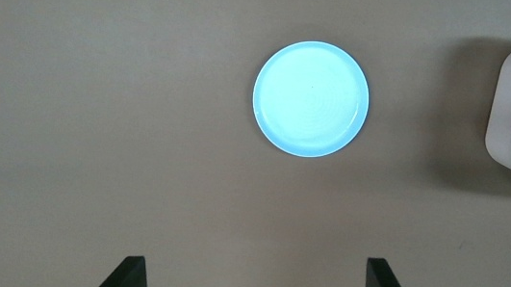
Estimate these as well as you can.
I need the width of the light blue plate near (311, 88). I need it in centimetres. 18.5
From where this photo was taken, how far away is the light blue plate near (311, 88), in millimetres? 611
